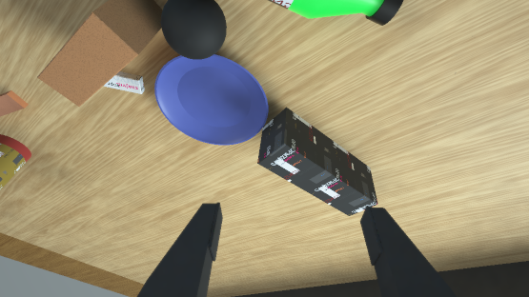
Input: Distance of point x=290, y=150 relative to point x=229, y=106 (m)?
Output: 0.100 m
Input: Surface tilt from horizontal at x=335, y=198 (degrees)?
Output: 0 degrees
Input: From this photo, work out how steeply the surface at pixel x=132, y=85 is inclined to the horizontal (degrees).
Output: 1 degree
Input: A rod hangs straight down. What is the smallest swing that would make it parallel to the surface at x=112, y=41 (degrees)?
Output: 89 degrees
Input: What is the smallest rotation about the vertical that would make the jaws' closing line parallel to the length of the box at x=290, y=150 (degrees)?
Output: 39 degrees
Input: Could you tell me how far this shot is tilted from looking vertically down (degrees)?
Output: 47 degrees
